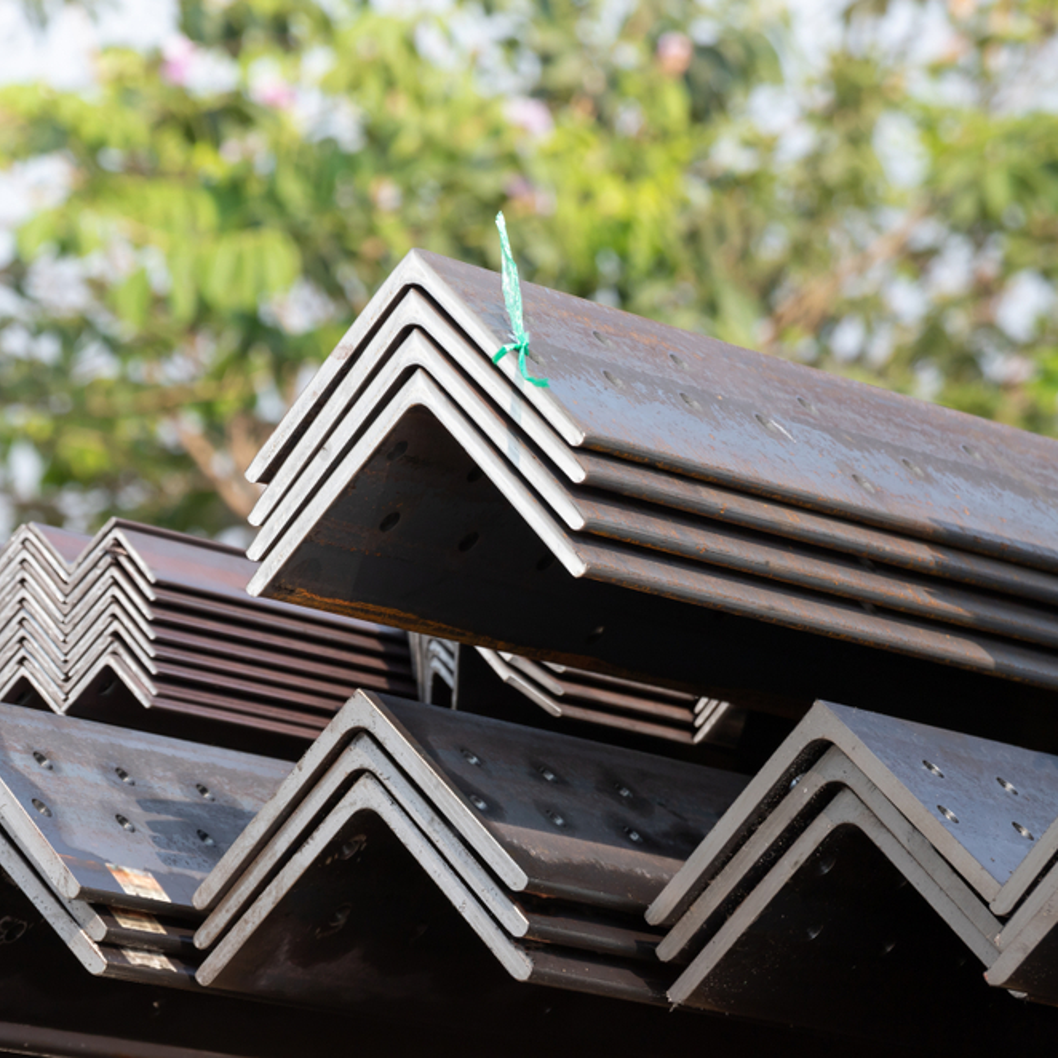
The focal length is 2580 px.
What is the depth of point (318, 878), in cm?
127.3
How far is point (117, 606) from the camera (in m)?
1.612
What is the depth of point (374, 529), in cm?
128.2
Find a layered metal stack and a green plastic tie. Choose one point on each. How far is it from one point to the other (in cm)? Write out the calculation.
Layered metal stack: pixel (130, 635), depth ≈ 159.6 cm
Green plastic tie: pixel (513, 310), depth ≈ 119.6 cm
Gap in the image plane ≈ 25.9 cm
Depth gap = 159.6 − 119.6 = 40.0 cm
Straight-line distance = √(gap in the image plane² + depth gap²) = √(25.9² + 40.0²) = 47.7 cm
